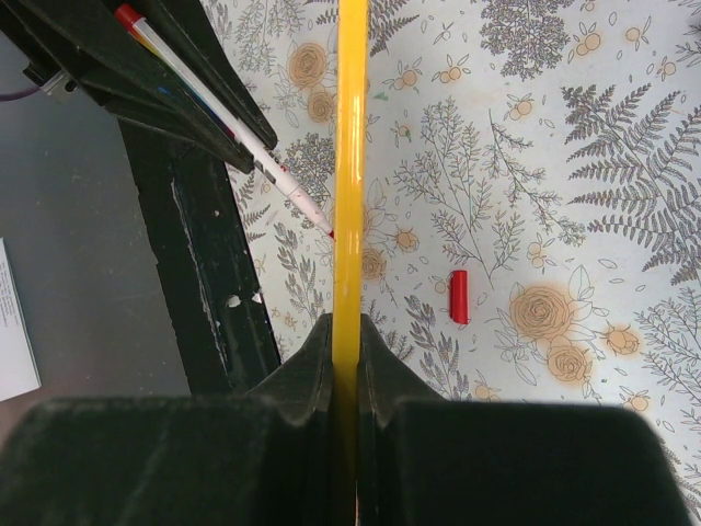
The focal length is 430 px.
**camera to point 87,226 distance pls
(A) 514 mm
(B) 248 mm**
A

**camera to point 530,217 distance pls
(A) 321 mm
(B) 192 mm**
A

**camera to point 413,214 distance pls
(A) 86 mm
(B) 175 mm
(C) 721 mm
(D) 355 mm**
D

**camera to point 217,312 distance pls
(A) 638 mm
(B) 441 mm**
B

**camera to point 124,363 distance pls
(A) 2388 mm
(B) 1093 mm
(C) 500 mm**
C

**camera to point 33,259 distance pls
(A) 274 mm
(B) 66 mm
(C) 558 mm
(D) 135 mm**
C

